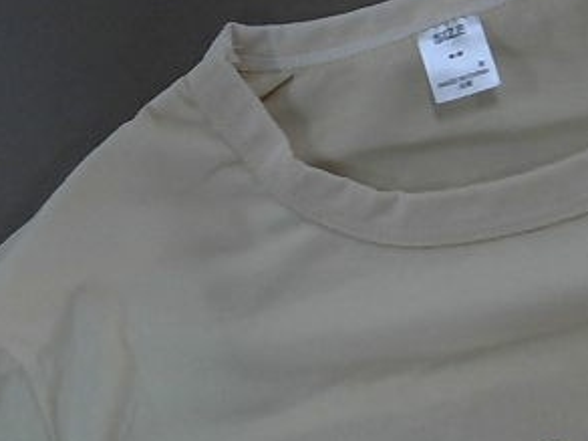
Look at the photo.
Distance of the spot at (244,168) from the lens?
31.9 cm
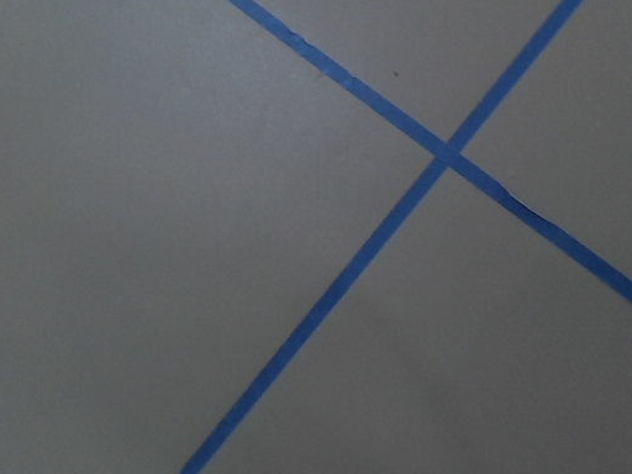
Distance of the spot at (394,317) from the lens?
33.8 cm
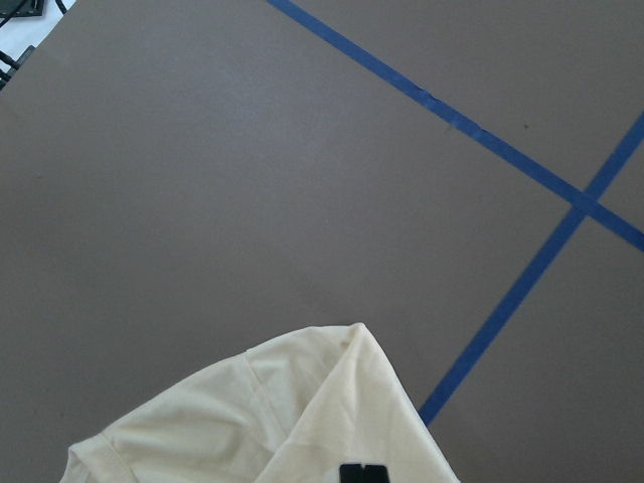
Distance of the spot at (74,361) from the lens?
32.6 cm
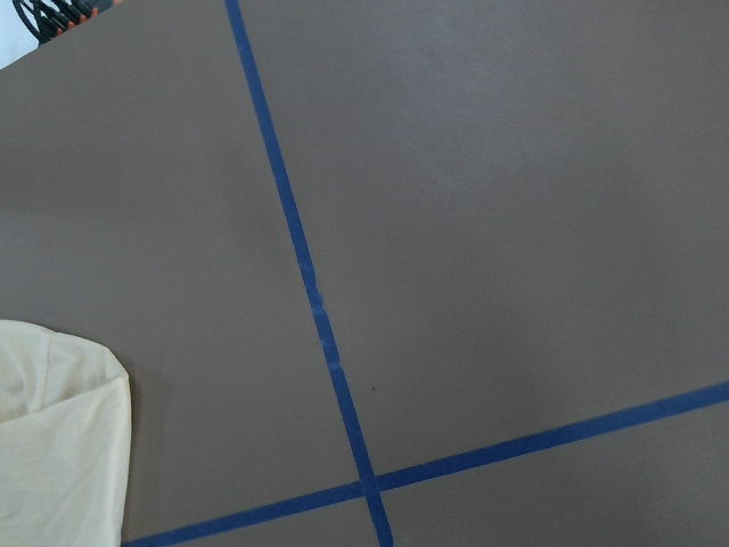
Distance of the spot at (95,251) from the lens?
40.7 cm
